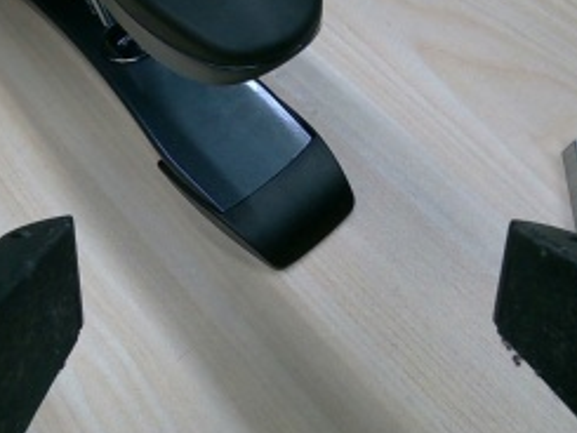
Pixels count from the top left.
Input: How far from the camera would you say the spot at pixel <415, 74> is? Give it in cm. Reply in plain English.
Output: The spot at pixel <415, 74> sits 20.8 cm from the camera.
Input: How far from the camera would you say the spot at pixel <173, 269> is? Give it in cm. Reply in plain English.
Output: The spot at pixel <173, 269> sits 18.2 cm from the camera.
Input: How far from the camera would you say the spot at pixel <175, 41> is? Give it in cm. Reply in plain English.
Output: The spot at pixel <175, 41> sits 9.8 cm from the camera.
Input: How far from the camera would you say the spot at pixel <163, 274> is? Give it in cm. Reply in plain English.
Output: The spot at pixel <163, 274> sits 18.1 cm from the camera.
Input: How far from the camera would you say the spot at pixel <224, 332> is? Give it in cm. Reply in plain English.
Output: The spot at pixel <224, 332> sits 17.4 cm from the camera.
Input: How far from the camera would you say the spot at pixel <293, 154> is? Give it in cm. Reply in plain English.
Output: The spot at pixel <293, 154> sits 17.9 cm from the camera.
